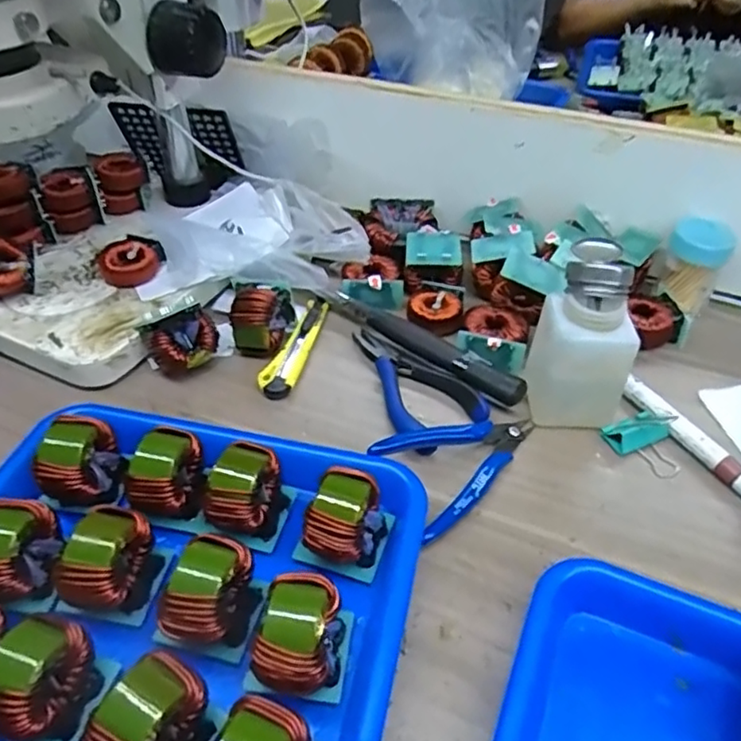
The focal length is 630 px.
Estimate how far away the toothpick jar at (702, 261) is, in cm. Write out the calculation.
Edges: (725, 224), (678, 309)
True size across the view ≈ 7.8 cm
Apparent size = √((725 − 678)² + (309 − 224)²) = 97 px
Depth = focal length × true size ÷ apparent size = 630 × 7.8 ÷ 97 = 50.7 cm
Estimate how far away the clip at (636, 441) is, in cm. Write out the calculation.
Edges: (600, 432), (669, 432)
True size across the view ≈ 4.6 cm
Apparent size = 669 − 600 = 69 px
Depth = focal length × true size ÷ apparent size = 630 × 4.6 ÷ 69 = 42.0 cm
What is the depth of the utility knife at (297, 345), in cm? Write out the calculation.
Edges: (328, 304), (265, 396)
True size across the view ≈ 8.6 cm
Apparent size = √((328 − 265)² + (396 − 304)²) = 112 px
Depth = focal length × true size ÷ apparent size = 630 × 8.6 ÷ 112 = 48.4 cm
